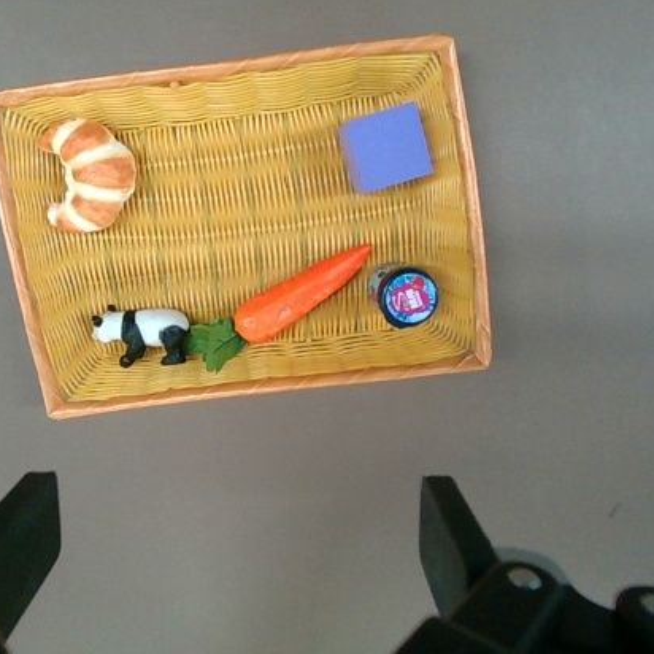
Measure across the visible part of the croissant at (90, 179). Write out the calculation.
Physical span: about 9.5 cm
Opposite edges: (83, 120), (96, 230)
Span in the image = sqrt((96 - 83)^2 + (230 - 120)^2) = 111 px
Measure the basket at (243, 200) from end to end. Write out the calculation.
Physical span: about 39.8 cm
Opposite edges: (10, 259), (477, 198)
Span in the image = sqrt((477 - 10)^2 + (259 - 198)^2) = 471 px
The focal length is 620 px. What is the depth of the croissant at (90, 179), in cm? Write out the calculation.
Depth = focal length * physical span / span in the image = 620 * 9.5 / 111 = 53.1 cm
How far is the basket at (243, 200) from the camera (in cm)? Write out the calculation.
Depth = focal length * physical span / span in the image = 620 * 39.8 / 471 = 52.4 cm
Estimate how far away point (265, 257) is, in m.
0.581
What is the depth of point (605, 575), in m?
0.624
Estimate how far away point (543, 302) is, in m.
0.589
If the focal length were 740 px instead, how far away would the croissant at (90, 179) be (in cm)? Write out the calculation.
Depth = focal length * physical span / span in the image = 740 * 9.5 / 111 = 63.3 cm
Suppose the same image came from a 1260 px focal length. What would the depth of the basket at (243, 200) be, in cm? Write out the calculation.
Depth = focal length * physical span / span in the image = 1260 * 39.8 / 471 = 106.5 cm
